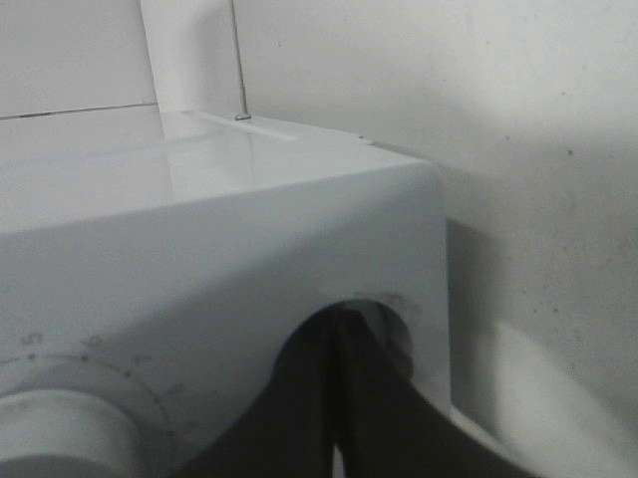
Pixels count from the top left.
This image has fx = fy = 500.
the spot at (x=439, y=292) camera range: 12 cm
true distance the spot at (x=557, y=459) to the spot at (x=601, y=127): 7 cm
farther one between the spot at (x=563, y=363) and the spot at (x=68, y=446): the spot at (x=563, y=363)
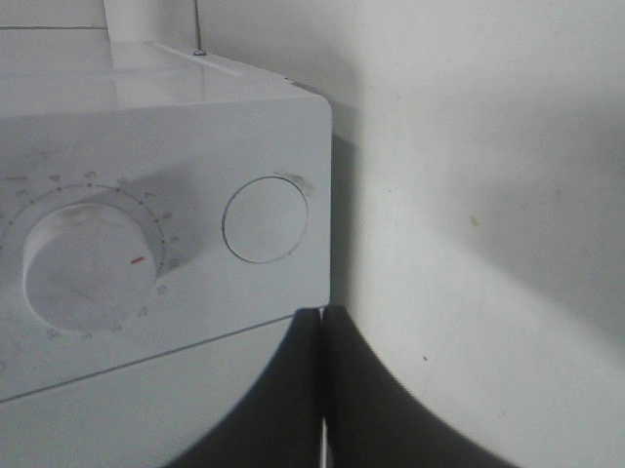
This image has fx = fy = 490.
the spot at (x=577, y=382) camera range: 12 cm
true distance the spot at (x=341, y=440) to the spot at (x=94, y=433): 14 cm
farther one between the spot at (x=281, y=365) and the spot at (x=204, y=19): the spot at (x=204, y=19)
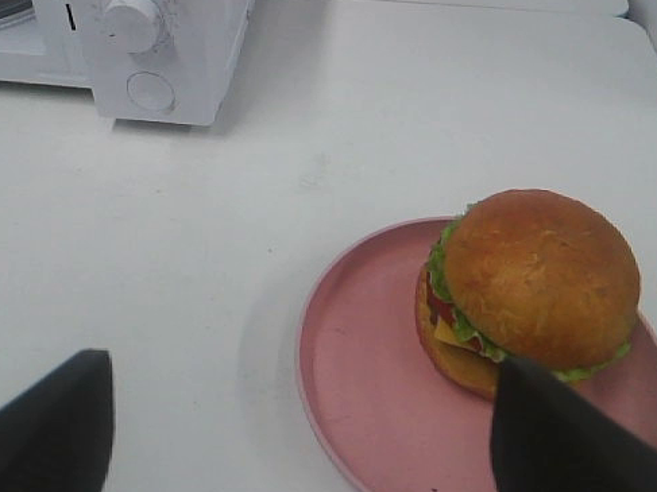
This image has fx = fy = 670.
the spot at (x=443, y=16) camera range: 67 cm
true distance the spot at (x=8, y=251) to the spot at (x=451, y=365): 30 cm
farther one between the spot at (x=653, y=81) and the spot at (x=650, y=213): the spot at (x=653, y=81)
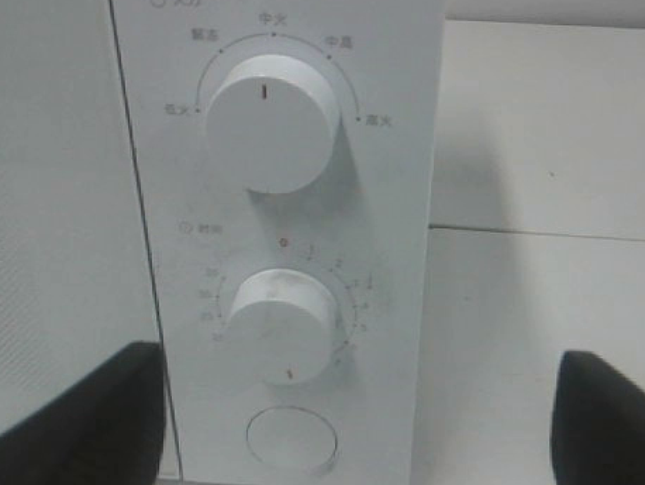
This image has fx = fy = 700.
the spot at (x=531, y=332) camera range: 41 cm
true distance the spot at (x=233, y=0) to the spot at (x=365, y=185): 7 cm
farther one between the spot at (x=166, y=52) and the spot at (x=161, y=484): the spot at (x=161, y=484)
